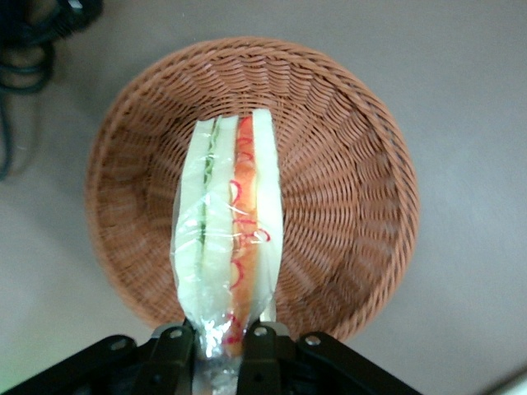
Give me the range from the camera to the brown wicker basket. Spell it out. Thirty-one centimetres
